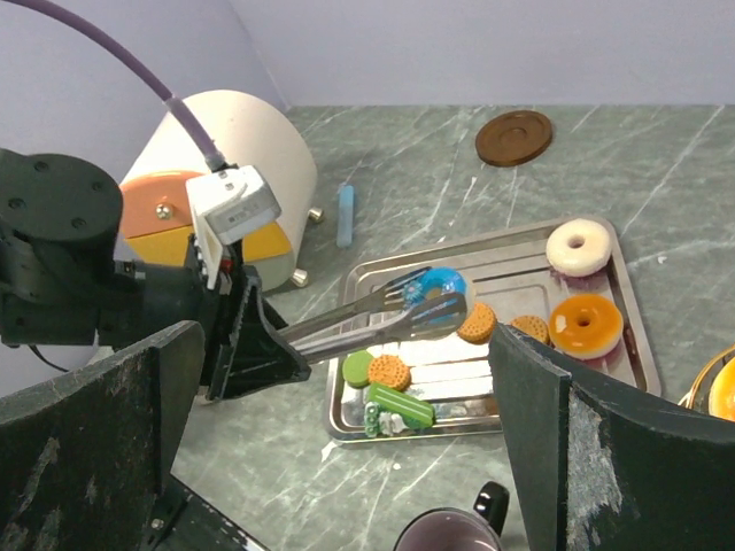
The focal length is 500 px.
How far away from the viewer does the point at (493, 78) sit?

About 77.9 centimeters.

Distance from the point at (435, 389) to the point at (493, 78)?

About 50.5 centimeters.

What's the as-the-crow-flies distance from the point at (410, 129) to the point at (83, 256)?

About 68.8 centimeters.

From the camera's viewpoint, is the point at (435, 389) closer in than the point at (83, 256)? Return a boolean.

False

